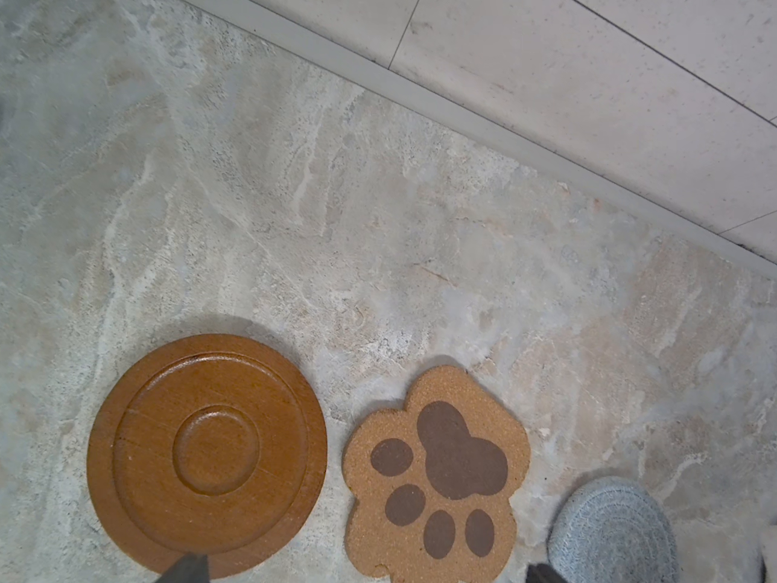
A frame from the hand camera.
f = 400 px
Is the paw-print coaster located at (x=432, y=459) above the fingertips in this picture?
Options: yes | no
yes
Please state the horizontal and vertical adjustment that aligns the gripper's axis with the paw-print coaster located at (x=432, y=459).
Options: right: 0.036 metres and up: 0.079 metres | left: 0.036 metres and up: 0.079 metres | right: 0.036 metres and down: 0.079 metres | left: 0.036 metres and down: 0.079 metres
right: 0.036 metres and down: 0.079 metres
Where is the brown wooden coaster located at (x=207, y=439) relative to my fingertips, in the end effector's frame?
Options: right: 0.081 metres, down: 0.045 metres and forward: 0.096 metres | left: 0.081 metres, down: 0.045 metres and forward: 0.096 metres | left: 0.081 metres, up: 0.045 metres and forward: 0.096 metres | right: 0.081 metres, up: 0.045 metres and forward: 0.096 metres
left: 0.081 metres, down: 0.045 metres and forward: 0.096 metres
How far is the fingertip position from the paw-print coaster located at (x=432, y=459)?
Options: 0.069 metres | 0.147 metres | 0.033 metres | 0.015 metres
0.147 metres
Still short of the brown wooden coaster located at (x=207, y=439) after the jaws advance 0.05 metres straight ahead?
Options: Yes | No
Yes
